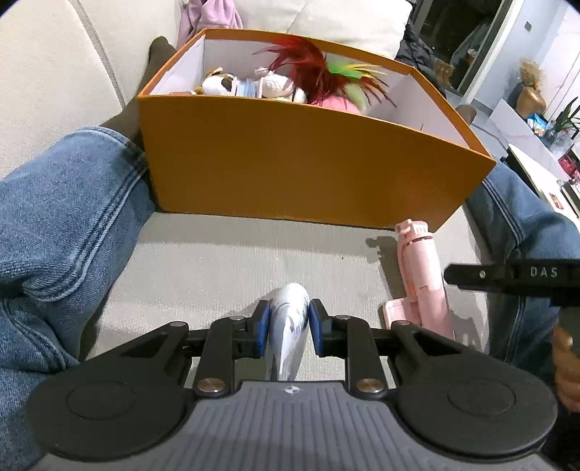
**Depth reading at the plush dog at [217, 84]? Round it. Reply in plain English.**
About 26 cm from the camera.

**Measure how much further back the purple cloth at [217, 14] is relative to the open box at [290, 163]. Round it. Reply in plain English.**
About 16 cm.

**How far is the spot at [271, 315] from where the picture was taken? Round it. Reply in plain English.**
Approximately 13 cm.

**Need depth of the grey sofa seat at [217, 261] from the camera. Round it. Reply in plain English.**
Approximately 22 cm.

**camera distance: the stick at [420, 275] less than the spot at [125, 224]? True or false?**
false

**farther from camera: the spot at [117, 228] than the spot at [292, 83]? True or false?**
false

